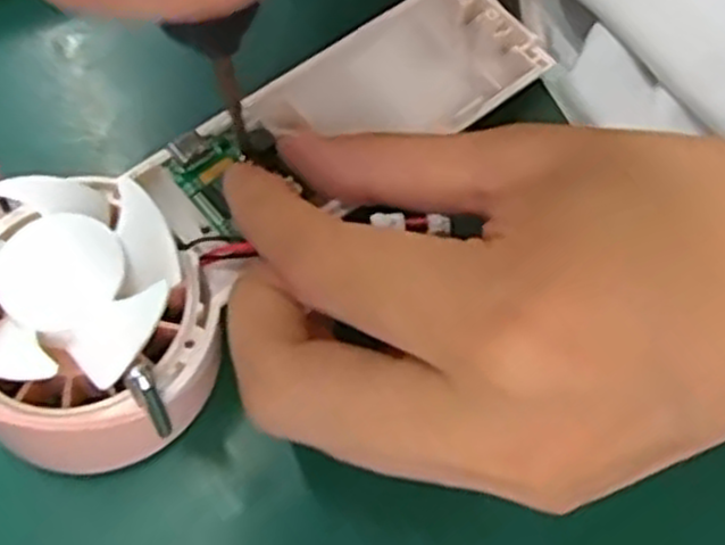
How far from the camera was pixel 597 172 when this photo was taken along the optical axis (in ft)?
0.57

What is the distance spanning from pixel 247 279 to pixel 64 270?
1.55 inches

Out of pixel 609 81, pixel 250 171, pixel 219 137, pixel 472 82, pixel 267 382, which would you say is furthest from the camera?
pixel 609 81

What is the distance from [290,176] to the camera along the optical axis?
0.21 metres

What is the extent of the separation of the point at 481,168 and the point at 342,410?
60mm

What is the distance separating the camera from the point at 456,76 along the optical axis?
253mm

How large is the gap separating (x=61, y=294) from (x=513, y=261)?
0.309 ft

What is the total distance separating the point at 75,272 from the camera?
0.18m

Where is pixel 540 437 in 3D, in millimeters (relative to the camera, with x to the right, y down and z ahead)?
(31, 29, 160)

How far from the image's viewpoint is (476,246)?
0.535 ft

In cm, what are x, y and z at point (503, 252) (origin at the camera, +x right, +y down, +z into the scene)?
(2.5, -0.4, 15.8)

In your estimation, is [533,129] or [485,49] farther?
[485,49]

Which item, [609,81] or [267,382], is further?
[609,81]

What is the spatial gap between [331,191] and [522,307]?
78 mm

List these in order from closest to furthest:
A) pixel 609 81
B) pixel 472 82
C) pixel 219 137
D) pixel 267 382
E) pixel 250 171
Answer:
pixel 267 382
pixel 250 171
pixel 219 137
pixel 472 82
pixel 609 81

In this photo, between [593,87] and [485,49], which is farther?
[593,87]

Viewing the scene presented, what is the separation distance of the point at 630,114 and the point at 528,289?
19.6cm

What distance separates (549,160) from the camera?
18.1 cm

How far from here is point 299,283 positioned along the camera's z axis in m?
0.18

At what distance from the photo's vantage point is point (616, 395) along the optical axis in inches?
6.26

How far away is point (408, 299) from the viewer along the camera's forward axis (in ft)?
0.53

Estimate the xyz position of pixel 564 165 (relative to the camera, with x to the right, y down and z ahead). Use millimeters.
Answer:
(41, -22, 177)

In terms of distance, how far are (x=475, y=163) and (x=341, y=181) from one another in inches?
1.35
